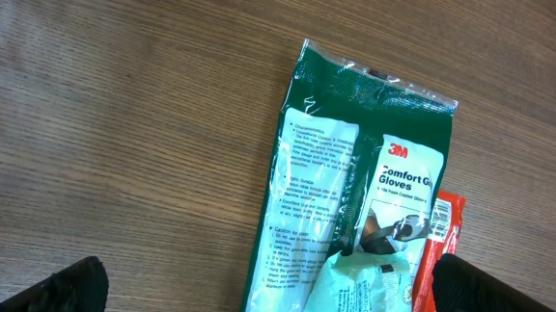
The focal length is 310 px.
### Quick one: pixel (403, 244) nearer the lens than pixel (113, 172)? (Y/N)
N

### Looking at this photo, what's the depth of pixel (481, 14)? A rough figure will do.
Approx. 268 millimetres

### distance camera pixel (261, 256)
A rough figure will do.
Approx. 193 millimetres

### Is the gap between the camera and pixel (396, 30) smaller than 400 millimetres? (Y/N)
Y

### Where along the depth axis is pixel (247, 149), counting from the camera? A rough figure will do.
Approx. 208 millimetres

